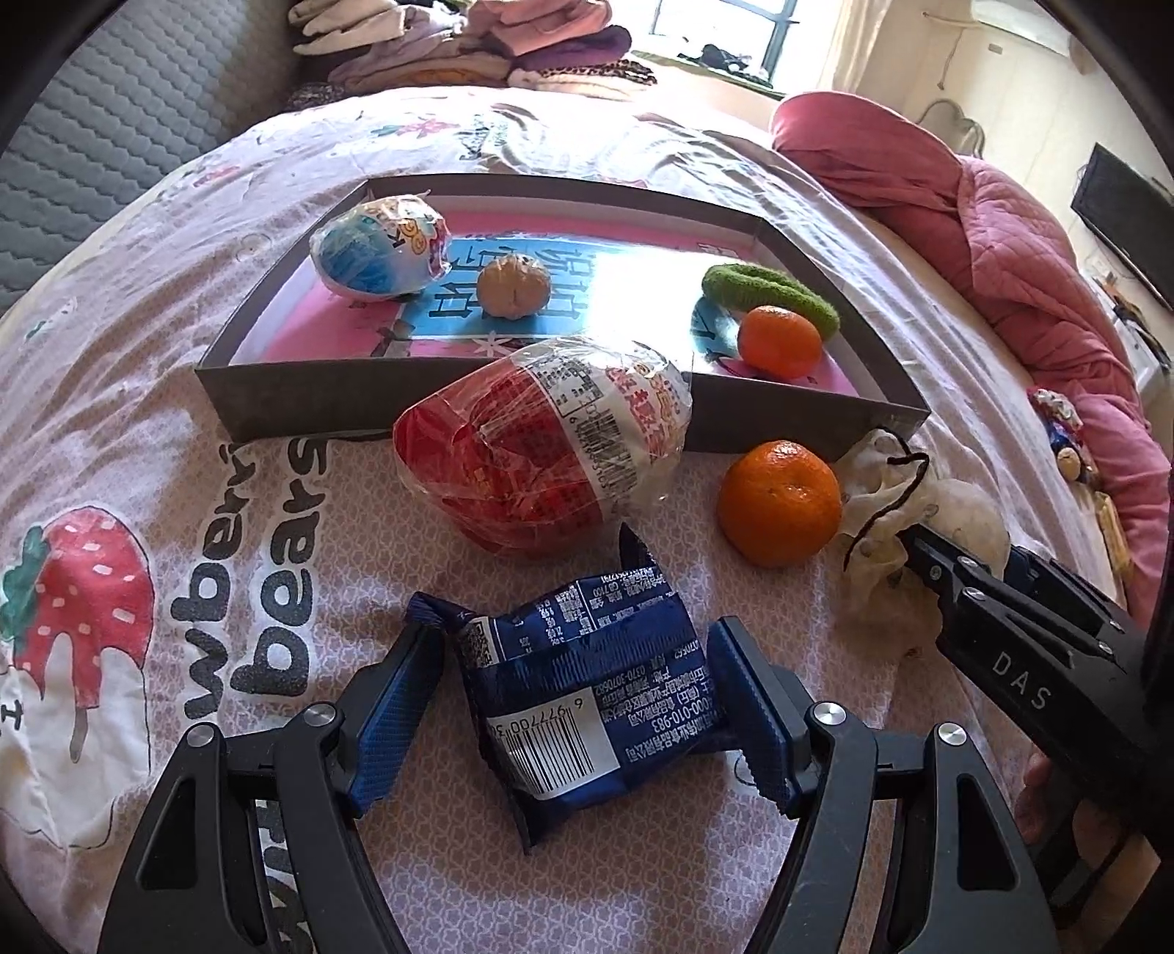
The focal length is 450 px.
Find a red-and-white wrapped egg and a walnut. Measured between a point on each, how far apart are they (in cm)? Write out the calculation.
Red-and-white wrapped egg: at (543, 453), depth ≈ 9.7 cm
Walnut: at (513, 285), depth ≈ 17.0 cm
Gap across the image ≈ 8.1 cm
Depth gap = 17.0 - 9.7 = 7.3 cm
Straight-line distance = sqrt(gap across the image^2 + depth gap^2) = sqrt(8.1^2 + 7.3^2) = 10.9 cm
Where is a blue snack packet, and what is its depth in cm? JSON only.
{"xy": [587, 698], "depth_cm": 9.0}
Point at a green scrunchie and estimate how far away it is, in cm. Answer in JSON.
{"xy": [771, 296], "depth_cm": 19.1}
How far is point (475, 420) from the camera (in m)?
0.10
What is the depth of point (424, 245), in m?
0.17
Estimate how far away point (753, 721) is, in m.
0.08
